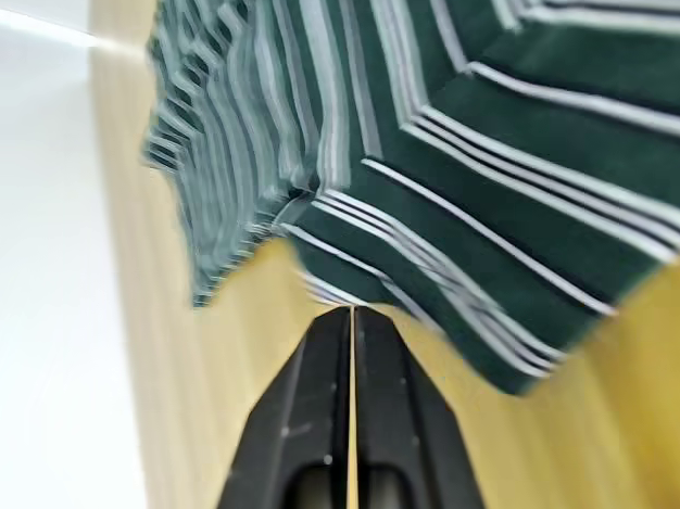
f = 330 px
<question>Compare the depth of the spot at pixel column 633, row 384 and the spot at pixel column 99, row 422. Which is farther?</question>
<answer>The spot at pixel column 99, row 422 lies farther out.</answer>
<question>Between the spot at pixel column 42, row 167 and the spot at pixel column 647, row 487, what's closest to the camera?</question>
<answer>That's the spot at pixel column 647, row 487.</answer>
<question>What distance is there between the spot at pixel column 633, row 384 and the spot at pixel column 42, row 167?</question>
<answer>I'd say 91.8 centimetres.</answer>
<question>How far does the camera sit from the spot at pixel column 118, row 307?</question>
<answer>The camera is 67.6 centimetres from the spot at pixel column 118, row 307.</answer>
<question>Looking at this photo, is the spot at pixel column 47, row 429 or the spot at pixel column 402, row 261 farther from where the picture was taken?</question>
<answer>The more distant is the spot at pixel column 47, row 429.</answer>
